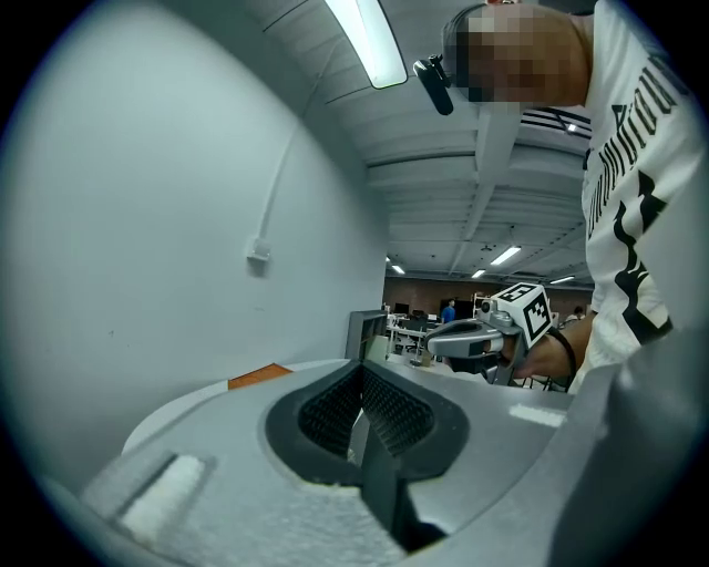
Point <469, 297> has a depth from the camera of 15.8 ft.
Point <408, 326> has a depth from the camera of 13.5 ft.
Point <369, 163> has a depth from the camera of 5.3 ft.
